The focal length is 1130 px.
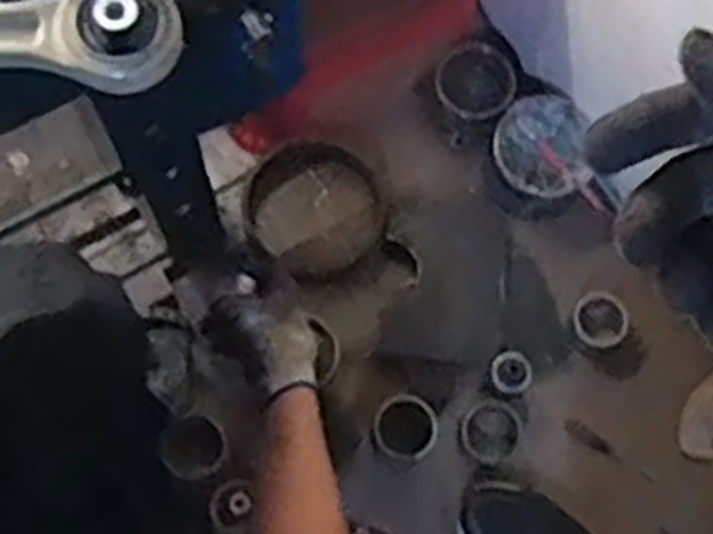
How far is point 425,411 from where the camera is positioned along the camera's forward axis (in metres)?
1.250

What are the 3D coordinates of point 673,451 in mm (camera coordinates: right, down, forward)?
(351, 202, 1270)

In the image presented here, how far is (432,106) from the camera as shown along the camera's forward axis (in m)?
1.343

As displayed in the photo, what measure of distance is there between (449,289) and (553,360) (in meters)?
0.145

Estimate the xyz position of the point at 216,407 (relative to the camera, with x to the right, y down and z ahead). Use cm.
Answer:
(-15.3, 15.3, 125.9)

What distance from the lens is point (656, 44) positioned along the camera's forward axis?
1061 millimetres

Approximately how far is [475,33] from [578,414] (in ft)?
1.505

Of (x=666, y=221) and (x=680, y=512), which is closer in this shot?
(x=666, y=221)

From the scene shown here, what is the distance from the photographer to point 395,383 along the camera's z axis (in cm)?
128.0

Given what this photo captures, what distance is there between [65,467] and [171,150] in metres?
0.300

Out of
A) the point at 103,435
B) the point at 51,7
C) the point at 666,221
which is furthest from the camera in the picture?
the point at 103,435

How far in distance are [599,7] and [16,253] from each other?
24.45 inches

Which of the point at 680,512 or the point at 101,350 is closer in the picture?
the point at 101,350

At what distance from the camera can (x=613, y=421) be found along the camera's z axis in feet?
4.215

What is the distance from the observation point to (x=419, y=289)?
1336 millimetres

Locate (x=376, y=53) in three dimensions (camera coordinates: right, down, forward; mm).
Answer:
(24, -255, 1337)

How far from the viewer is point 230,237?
1.317 metres

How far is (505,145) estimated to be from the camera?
4.370 ft

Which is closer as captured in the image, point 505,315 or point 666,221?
point 666,221

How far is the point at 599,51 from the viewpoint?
1.180m

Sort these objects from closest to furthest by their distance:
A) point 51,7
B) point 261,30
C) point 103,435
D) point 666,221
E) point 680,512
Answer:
1. point 666,221
2. point 51,7
3. point 261,30
4. point 103,435
5. point 680,512

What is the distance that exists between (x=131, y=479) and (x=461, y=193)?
0.521 metres

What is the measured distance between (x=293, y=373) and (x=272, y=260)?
384 millimetres
